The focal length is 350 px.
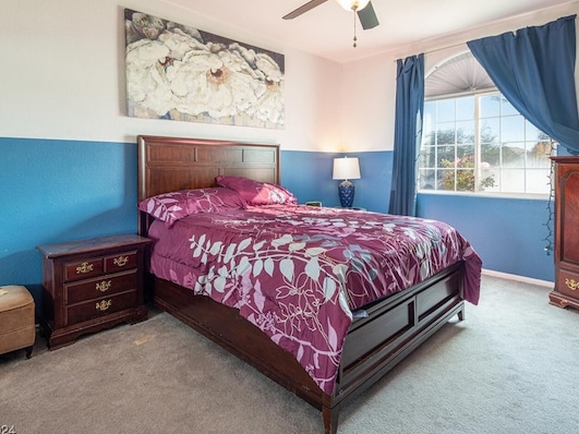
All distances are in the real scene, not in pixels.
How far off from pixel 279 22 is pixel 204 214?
7.39 ft

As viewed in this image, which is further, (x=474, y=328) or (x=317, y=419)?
(x=474, y=328)

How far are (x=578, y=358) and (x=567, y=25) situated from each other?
298 cm

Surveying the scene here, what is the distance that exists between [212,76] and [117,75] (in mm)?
917

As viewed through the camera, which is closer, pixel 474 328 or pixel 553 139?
pixel 474 328

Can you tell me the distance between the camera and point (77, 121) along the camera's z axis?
293cm

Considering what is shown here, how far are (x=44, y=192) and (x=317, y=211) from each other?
2.27 meters

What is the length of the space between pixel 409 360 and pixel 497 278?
2.26 m

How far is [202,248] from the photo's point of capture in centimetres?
243

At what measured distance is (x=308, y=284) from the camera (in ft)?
5.52

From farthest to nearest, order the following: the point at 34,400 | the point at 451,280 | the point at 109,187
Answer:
the point at 109,187 → the point at 451,280 → the point at 34,400

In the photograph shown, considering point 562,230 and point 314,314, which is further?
point 562,230

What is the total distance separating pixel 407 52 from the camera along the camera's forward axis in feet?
14.6

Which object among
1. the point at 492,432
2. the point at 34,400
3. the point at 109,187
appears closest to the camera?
the point at 492,432

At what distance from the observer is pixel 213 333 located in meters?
2.40

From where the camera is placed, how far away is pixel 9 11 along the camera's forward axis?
2578 mm

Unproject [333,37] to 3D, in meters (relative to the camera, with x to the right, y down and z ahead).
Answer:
(0.52, -2.14, 4.14)

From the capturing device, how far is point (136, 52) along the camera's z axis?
3154 mm

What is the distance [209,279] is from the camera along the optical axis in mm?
2305

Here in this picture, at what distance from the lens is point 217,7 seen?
3412mm

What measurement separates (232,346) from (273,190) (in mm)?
1962

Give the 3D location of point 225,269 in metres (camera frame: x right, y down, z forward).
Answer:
(-0.39, 0.32, 2.18)

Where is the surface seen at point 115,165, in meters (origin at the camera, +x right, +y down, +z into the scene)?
(-1.53, -0.46, 3.16)
